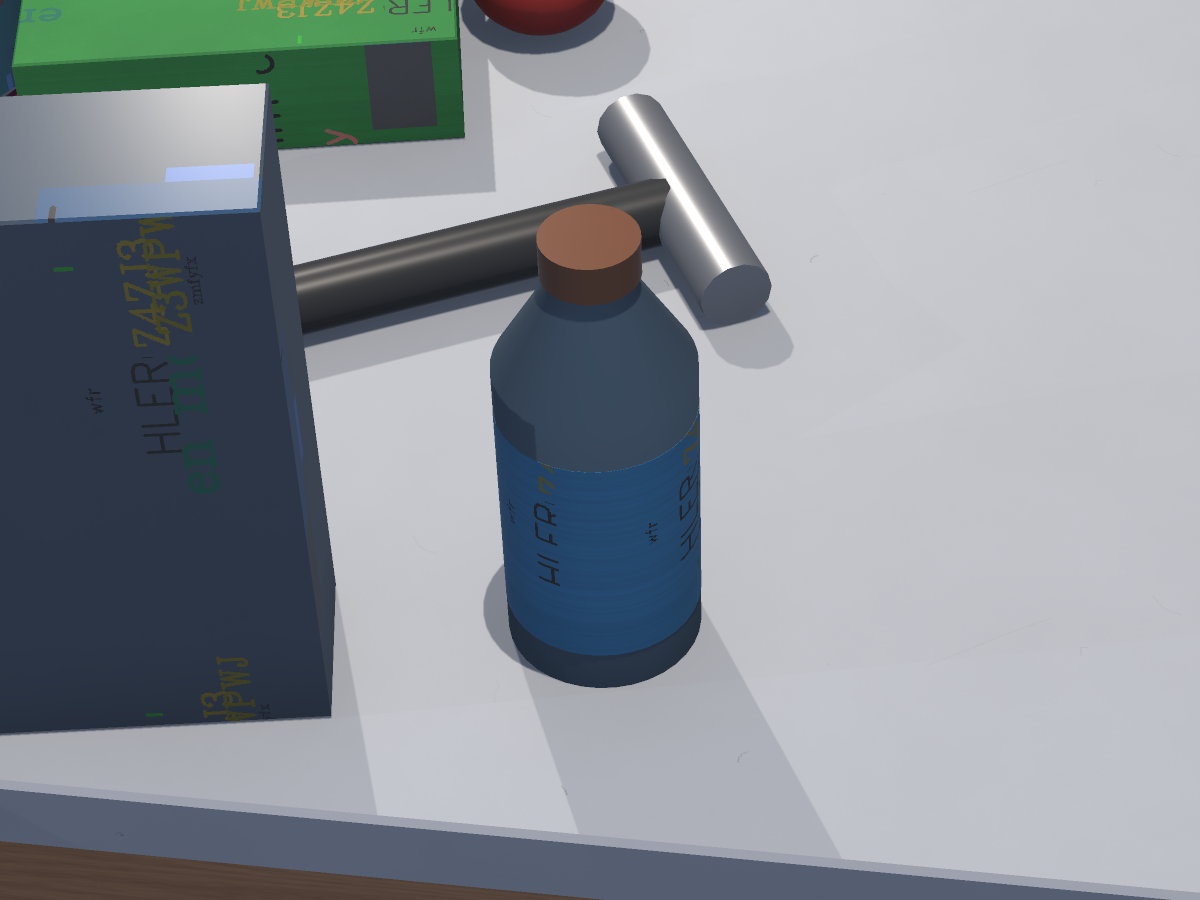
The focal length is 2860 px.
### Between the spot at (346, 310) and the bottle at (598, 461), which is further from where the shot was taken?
spot at (346, 310)

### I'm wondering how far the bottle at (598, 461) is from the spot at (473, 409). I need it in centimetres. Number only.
17.0

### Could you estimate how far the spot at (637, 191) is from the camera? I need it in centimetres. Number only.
104.2

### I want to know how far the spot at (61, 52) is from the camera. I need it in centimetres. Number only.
108.0

